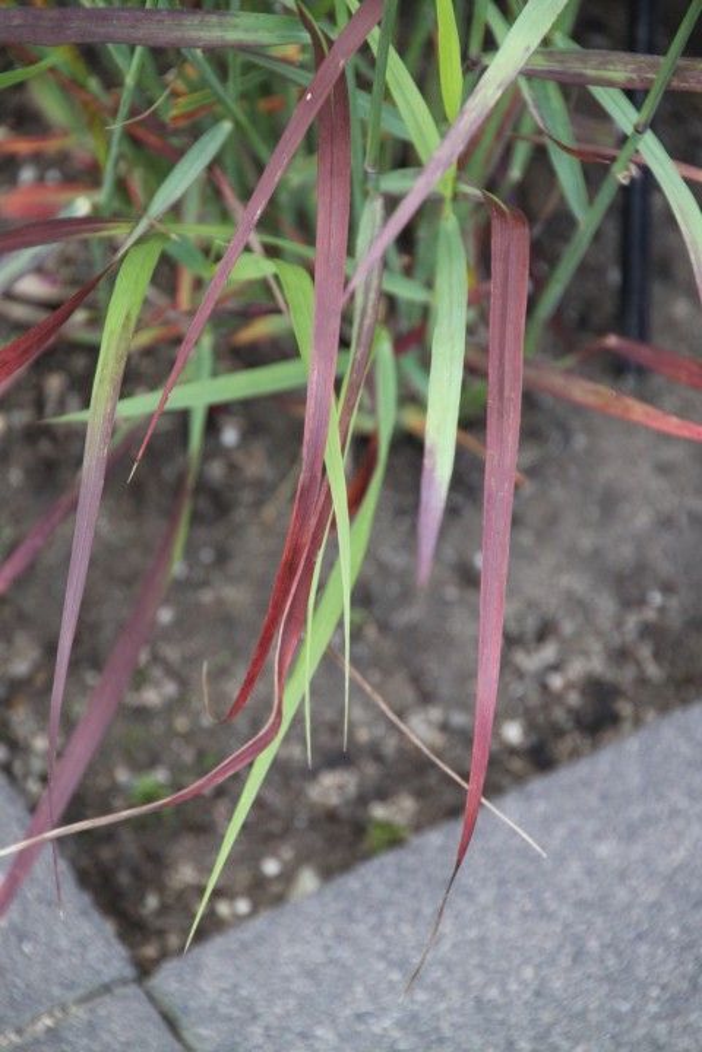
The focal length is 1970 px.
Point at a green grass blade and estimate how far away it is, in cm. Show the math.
Position in the image: (319, 621)
Edge pixels: (187, 941), (389, 341)
Apparent span = sqrt((389 - 187)^2 + (941 - 341)^2) = 633 px
Real span ≈ 27.7 cm
Depth = focal length * real span / apparent span = 1970 * 27.7 / 633 = 86.2 cm
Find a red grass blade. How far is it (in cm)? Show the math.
Position in the image: (315, 385)
Edge pixels: (274, 718), (315, 28)
Apparent span = sqrt((315 - 274)^2 + (718 - 28)^2) = 691 px
Real span ≈ 26.8 cm
Depth = focal length * real span / apparent span = 1970 * 26.8 / 691 = 76.4 cm
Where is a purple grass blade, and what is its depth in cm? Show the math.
Position in the image: (496, 477)
Edge pixels: (461, 856), (514, 214)
Apparent span = sqrt((514 - 461)^2 + (856 - 214)^2) = 644 px
Real span ≈ 25.3 cm
Depth = focal length * real span / apparent span = 1970 * 25.3 / 644 = 77.4 cm
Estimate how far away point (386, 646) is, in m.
1.144
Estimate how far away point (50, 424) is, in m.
1.206
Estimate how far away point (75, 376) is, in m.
1.232
